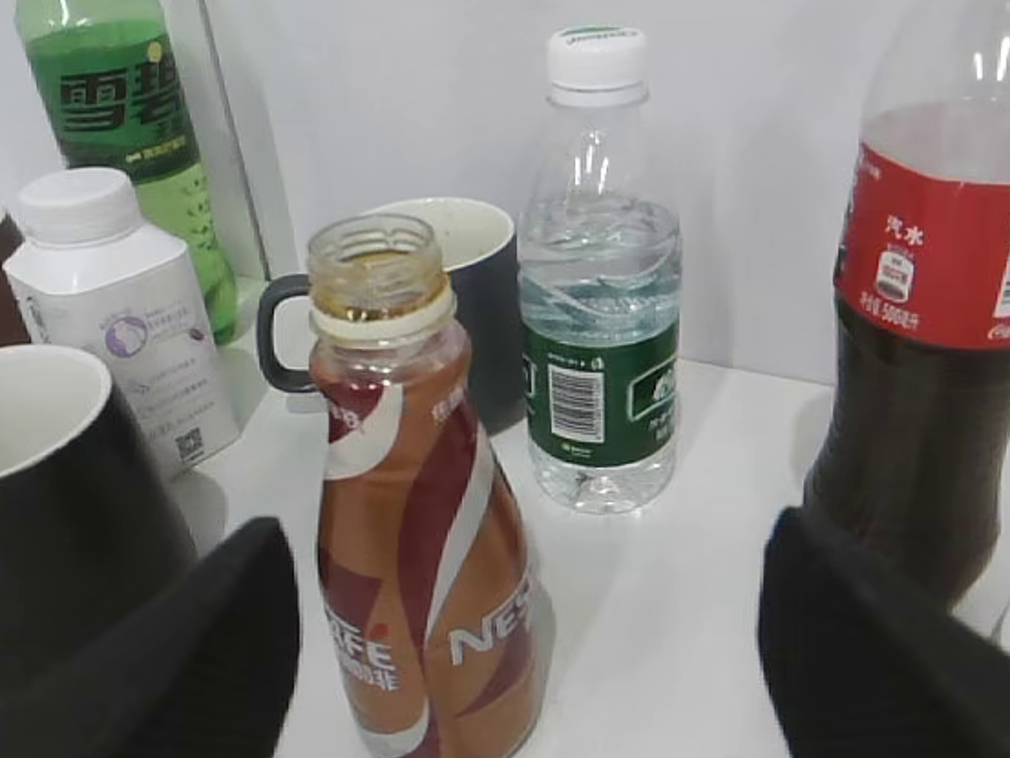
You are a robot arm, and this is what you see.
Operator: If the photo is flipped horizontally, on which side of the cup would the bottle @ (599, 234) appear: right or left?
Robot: left
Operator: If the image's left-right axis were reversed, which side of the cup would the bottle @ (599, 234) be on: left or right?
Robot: left
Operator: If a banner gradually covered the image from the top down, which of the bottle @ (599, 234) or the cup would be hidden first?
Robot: the bottle
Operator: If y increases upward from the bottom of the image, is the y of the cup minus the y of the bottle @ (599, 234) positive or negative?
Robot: negative
